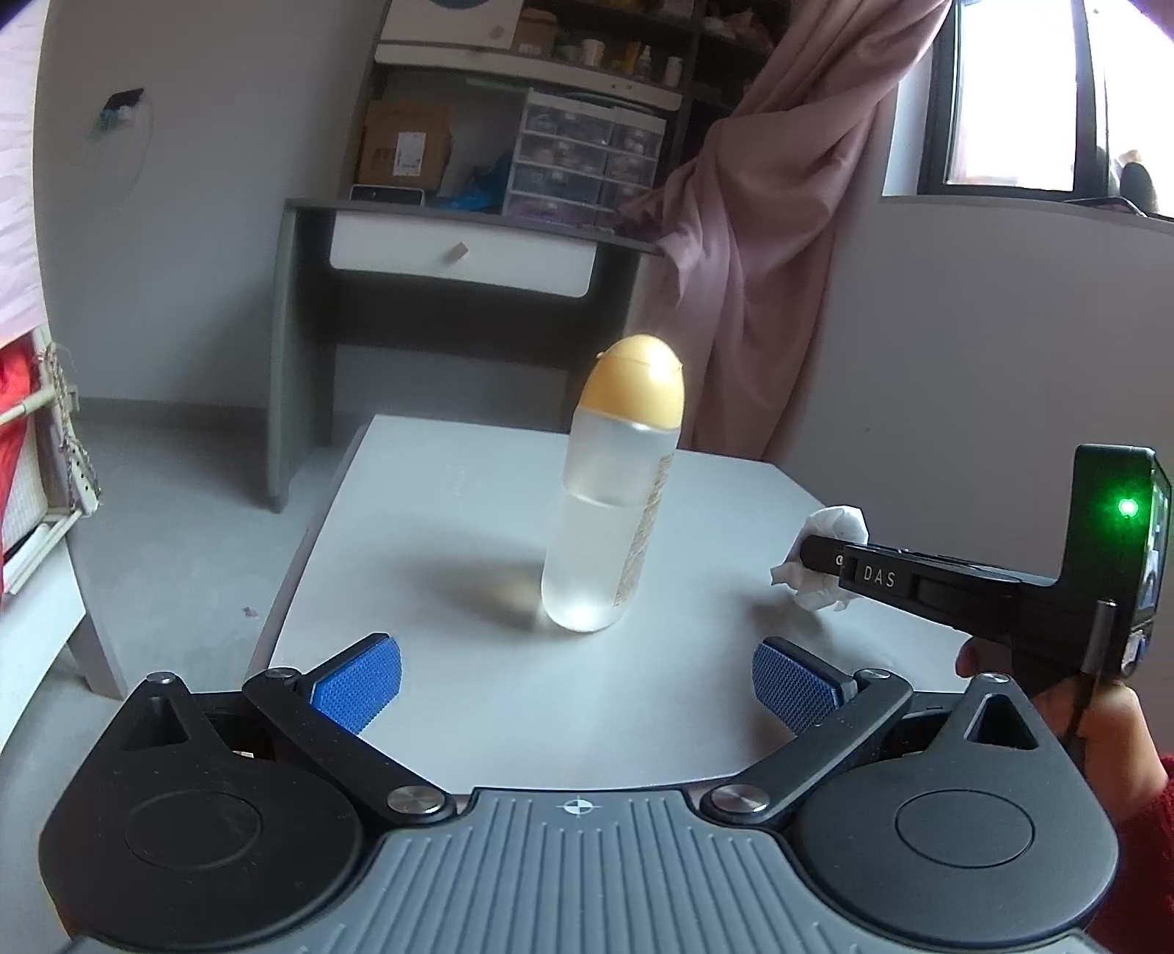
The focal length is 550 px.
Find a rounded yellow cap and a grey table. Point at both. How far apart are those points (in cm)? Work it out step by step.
Rounded yellow cap: pixel (635, 382), depth ≈ 21.1 cm
Grey table: pixel (412, 514), depth ≈ 32.5 cm
Gap across the image ≈ 13.6 cm
Depth gap = 32.5 − 21.1 = 11.4 cm
Total distance = √(gap across the image² + depth gap²) = √(13.6² + 11.4²) = 17.7 cm
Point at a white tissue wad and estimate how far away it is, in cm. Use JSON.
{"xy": [840, 522], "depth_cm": 28.1}
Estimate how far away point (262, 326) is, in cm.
145.2
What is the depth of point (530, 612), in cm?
26.1
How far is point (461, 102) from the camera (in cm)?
123.4
